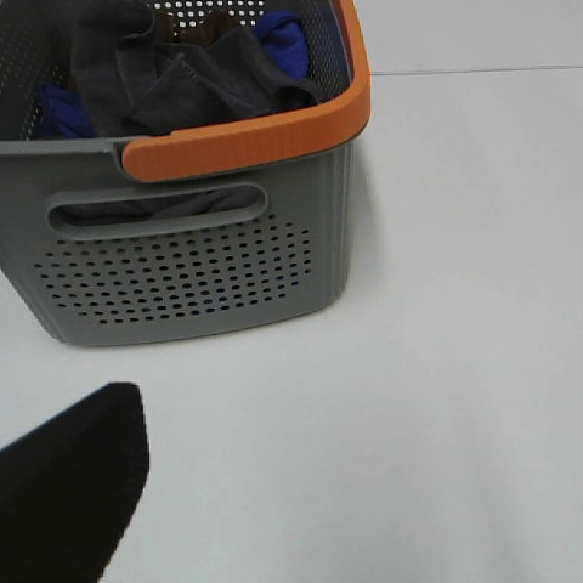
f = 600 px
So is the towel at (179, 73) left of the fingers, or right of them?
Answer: Going by the photo, left.
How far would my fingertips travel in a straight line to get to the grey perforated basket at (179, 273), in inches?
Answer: Something like 11.9 inches.
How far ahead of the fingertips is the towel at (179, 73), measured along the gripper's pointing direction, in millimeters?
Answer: Something like 389 millimeters.
